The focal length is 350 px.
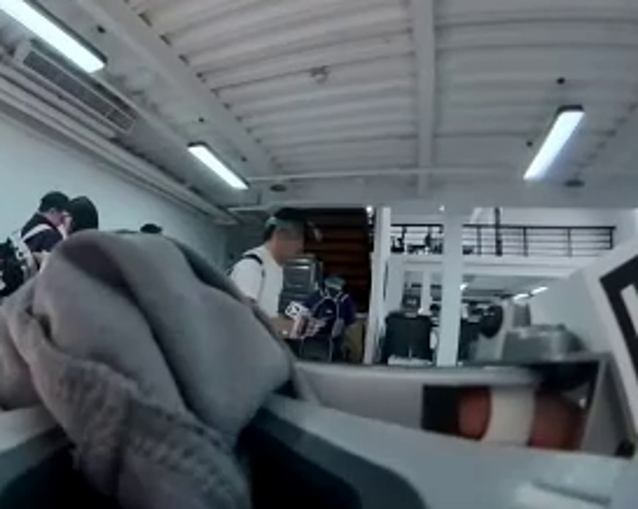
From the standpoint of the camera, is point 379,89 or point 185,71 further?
point 379,89

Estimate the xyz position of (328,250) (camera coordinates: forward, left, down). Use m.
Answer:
(5.170, -0.134, -0.049)

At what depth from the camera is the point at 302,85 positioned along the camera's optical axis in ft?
8.850

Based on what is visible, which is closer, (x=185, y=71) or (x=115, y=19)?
(x=115, y=19)

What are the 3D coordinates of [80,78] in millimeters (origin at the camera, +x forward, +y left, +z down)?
(2132, 1786, -1429)

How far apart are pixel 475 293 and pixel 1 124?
5.649m

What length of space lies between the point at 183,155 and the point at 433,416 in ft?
13.609

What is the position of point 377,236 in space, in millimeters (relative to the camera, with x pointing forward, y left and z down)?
(4841, -759, -222)

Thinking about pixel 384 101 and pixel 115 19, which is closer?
pixel 115 19

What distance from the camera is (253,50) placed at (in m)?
2.253

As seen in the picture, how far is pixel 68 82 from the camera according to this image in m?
2.080

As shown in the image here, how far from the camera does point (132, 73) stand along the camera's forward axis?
235.9cm

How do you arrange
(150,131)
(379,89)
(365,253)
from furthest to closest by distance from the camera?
(365,253) > (150,131) > (379,89)

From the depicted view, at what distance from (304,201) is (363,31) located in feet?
8.805

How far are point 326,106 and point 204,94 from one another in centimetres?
105.6

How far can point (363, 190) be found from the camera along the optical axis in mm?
4658

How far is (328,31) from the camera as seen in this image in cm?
210.8

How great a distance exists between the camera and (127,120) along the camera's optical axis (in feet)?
9.082

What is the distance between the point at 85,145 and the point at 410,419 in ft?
12.720

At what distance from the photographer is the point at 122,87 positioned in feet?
8.188

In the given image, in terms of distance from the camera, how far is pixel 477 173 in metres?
4.012

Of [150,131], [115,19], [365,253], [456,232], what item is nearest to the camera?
[115,19]

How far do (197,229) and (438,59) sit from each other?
4.192 metres
